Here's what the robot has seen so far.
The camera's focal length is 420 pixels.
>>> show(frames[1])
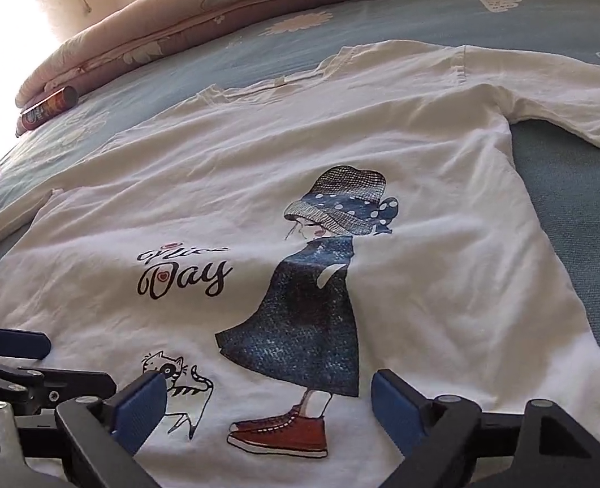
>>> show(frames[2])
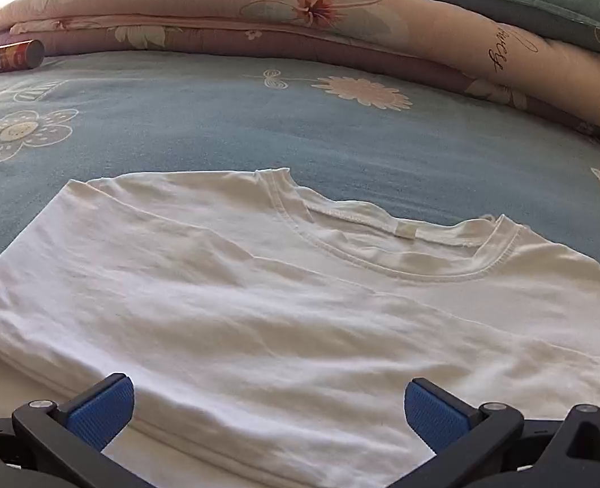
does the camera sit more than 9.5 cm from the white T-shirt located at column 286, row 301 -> yep
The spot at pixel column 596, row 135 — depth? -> approx. 67 cm
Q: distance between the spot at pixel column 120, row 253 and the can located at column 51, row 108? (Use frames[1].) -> approx. 102 cm
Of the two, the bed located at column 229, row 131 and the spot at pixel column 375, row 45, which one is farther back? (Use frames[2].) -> the spot at pixel column 375, row 45
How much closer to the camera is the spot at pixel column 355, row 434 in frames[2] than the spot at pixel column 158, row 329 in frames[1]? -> 5 cm
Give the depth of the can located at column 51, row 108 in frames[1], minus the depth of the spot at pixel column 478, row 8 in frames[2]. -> 34 cm
